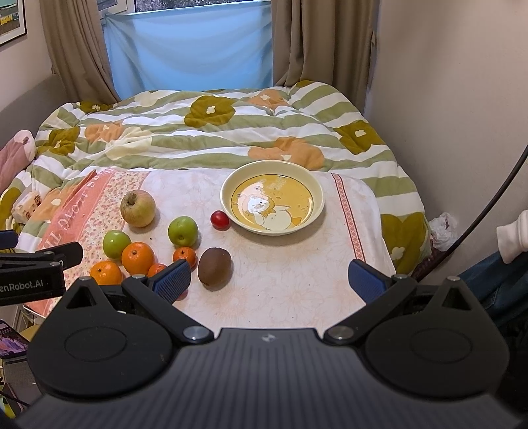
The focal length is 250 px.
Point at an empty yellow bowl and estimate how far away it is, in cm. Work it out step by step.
Pixel: (228, 188)
Opposite edges: (220, 198), (324, 198)
Apparent size = 324 - 220 = 104 px
True size ≈ 19.8 cm
Depth = focal length * true size / apparent size = 250 * 19.8 / 104 = 47.6 cm
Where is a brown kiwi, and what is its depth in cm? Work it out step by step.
Pixel: (214, 265)
Opposite edges: (197, 269), (232, 269)
Apparent size = 232 - 197 = 35 px
True size ≈ 5.4 cm
Depth = focal length * true size / apparent size = 250 * 5.4 / 35 = 38.6 cm
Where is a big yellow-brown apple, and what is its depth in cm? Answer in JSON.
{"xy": [138, 208], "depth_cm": 40.7}
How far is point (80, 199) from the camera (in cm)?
46.9
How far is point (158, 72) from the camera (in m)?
1.399
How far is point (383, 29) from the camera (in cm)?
102.6
